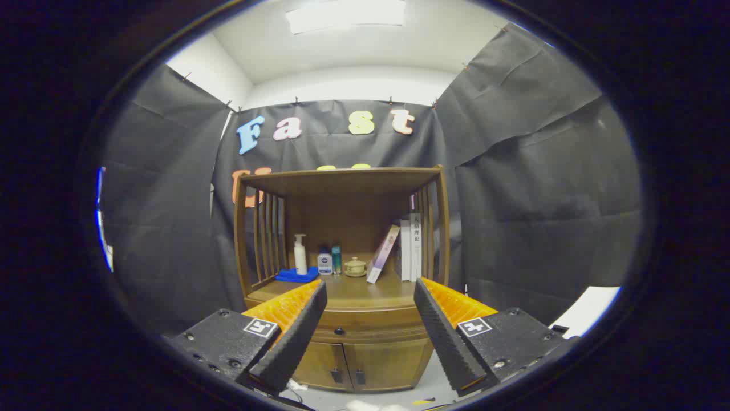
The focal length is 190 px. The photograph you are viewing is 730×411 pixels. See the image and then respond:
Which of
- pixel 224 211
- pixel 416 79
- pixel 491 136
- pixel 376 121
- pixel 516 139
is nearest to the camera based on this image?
pixel 516 139

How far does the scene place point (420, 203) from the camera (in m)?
0.631

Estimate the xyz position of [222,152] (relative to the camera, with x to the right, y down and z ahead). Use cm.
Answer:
(-123.3, -57.7, 110.7)

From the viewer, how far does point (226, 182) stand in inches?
42.72

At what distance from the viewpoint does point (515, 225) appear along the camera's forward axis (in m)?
0.708

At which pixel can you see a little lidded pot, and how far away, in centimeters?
(355, 266), 69.9 centimeters

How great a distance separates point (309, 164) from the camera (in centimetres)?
122.0

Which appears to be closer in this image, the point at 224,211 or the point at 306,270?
the point at 306,270

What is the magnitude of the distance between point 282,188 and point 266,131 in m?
1.066

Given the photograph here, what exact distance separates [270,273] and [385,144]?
1177 mm

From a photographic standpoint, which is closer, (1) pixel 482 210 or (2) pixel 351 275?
(2) pixel 351 275

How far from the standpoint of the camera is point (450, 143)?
4.054 feet

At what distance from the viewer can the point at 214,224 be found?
40.17 inches

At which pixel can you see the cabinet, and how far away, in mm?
(365, 342), 374 mm

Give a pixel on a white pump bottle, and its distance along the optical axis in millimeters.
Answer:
[300, 255], 687 millimeters

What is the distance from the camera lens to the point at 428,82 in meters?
1.479

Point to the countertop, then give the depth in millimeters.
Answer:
(353, 289), 570 millimeters

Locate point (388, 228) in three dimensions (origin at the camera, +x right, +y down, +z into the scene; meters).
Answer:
(0.070, 0.069, 0.721)

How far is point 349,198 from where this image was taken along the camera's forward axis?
80.8cm

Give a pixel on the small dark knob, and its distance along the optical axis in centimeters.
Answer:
[339,330], 39.2 centimeters

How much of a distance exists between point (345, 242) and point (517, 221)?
0.831 metres

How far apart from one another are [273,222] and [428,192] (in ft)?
2.018
